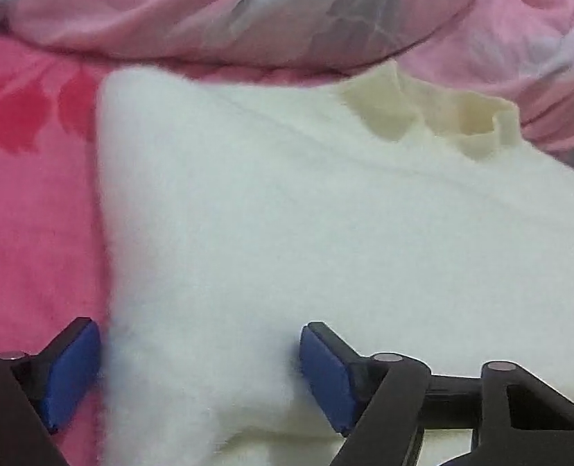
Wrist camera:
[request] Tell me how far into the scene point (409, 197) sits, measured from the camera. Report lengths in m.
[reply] Approximately 0.225 meters.
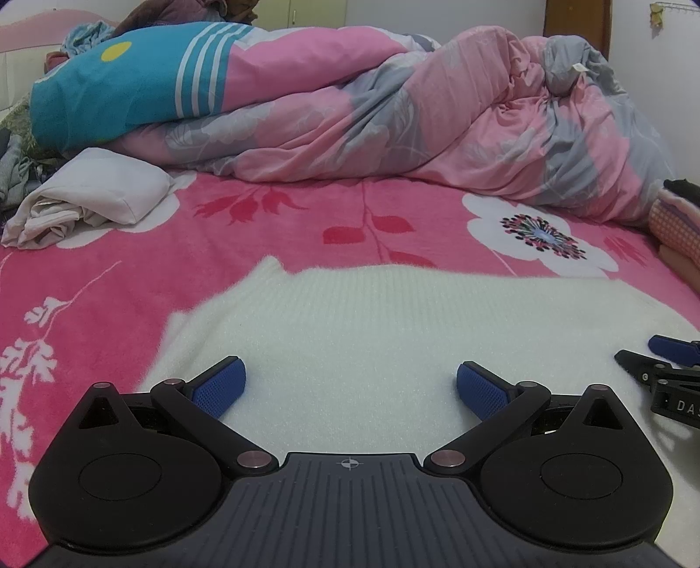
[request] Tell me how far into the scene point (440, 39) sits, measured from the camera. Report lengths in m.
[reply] Approximately 1.878 meters.
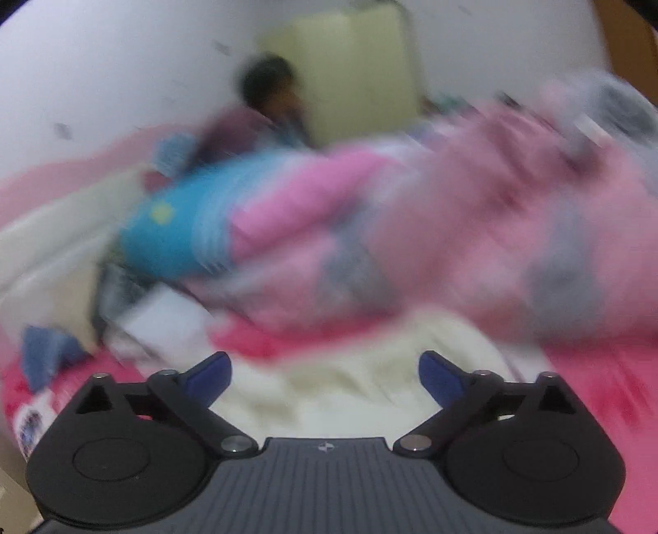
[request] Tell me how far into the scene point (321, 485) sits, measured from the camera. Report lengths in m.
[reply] Approximately 0.047 meters.
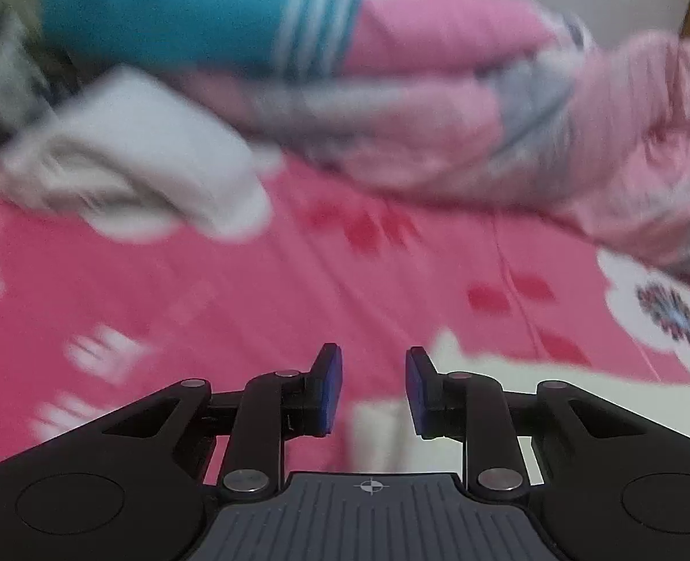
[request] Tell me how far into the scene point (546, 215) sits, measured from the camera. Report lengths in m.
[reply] Approximately 0.511 meters.
